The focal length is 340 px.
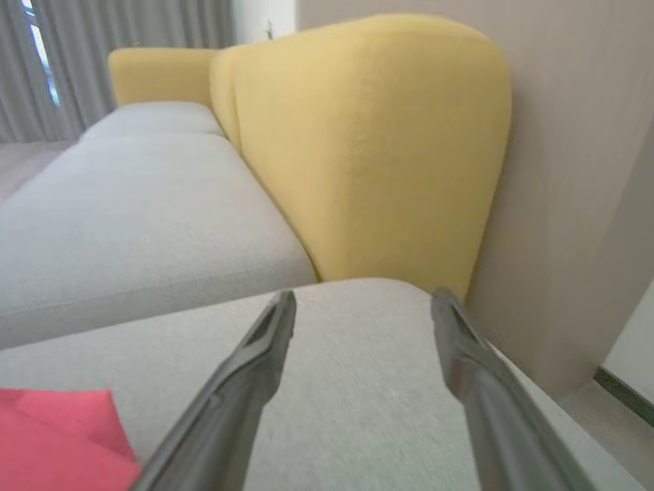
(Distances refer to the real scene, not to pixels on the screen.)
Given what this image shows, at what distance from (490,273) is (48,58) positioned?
355.1cm

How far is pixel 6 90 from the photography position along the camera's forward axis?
2746 millimetres

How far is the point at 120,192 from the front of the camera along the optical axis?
0.723m

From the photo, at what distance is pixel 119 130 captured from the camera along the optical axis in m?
1.437

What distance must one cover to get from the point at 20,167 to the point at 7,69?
3.500 feet

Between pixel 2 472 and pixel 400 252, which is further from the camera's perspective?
pixel 400 252

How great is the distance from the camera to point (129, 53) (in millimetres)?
2280

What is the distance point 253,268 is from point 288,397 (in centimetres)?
30.1

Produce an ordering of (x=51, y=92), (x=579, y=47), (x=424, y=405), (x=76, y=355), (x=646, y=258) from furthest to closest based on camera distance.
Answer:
(x=51, y=92)
(x=646, y=258)
(x=579, y=47)
(x=76, y=355)
(x=424, y=405)

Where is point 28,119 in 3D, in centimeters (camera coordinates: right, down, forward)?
(-235.8, -99.1, 285.8)

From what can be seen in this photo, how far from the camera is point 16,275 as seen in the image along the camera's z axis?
475 mm

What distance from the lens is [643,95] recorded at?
0.372 m

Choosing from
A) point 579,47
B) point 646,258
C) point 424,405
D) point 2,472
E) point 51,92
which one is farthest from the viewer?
point 51,92

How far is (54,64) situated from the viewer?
2783 mm

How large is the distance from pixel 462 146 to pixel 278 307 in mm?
484

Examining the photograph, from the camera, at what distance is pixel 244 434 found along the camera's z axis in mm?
69

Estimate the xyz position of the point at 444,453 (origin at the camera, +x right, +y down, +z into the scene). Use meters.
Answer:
(0.083, 0.149, 0.221)

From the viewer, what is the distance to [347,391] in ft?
0.883

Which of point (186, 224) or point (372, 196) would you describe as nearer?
point (372, 196)

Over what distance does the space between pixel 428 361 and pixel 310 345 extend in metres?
0.114

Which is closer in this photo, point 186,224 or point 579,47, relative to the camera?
point 579,47

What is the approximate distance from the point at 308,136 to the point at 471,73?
0.864 feet

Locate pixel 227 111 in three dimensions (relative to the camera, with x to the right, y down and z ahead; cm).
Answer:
(-42.7, -57.5, 154.2)
